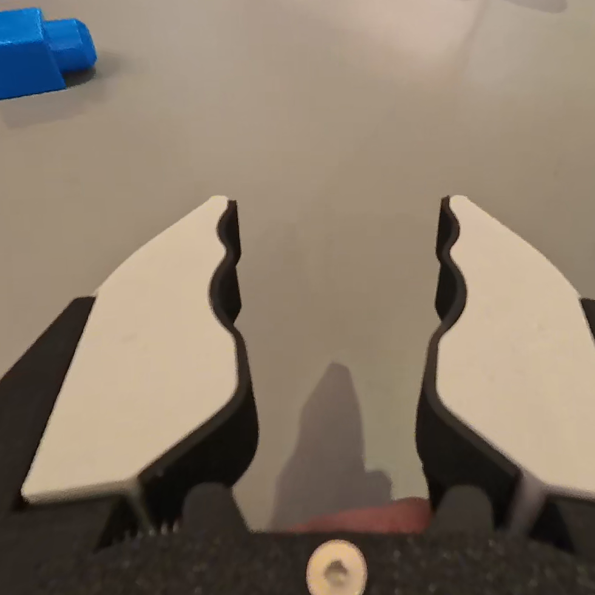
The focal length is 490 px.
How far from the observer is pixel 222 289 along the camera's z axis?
0.322ft

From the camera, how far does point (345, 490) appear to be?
17.8 centimetres

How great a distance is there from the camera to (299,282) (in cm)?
21.7

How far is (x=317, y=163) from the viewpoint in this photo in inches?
9.88

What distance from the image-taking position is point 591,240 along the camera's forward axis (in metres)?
0.227

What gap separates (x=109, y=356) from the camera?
3.29 inches

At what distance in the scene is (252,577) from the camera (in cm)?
5.4

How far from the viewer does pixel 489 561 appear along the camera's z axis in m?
0.052
